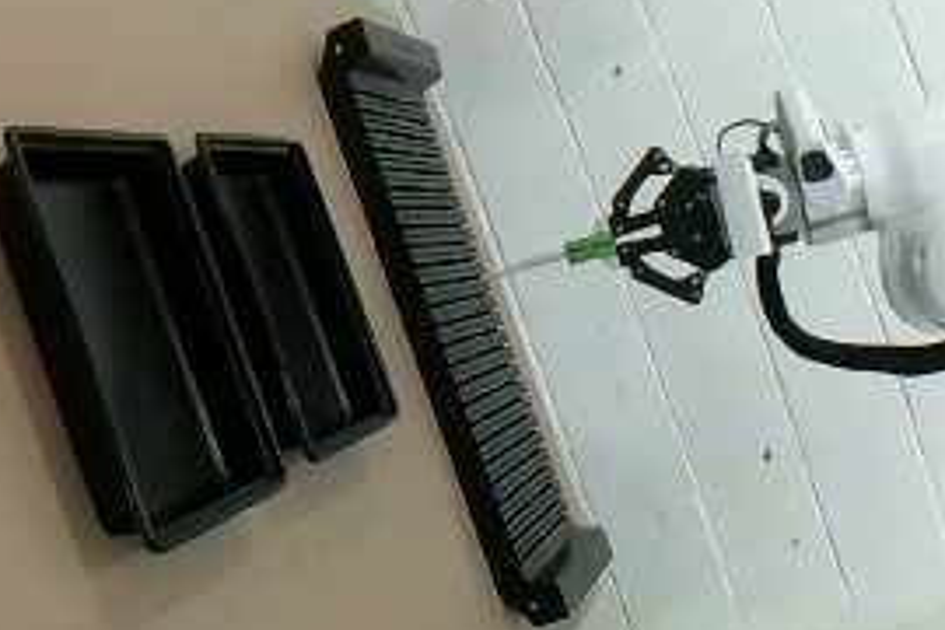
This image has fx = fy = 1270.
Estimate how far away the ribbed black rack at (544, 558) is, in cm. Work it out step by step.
Real span ≈ 47.1 cm
Edges: (360, 22), (568, 612)
Apparent span = √((568 - 360)² + (612 - 22)²) = 626 px
Depth = focal length × real span / apparent span = 1270 × 47.1 / 626 = 95.6 cm
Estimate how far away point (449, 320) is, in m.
0.962
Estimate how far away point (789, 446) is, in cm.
205.1
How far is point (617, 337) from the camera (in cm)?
209.5
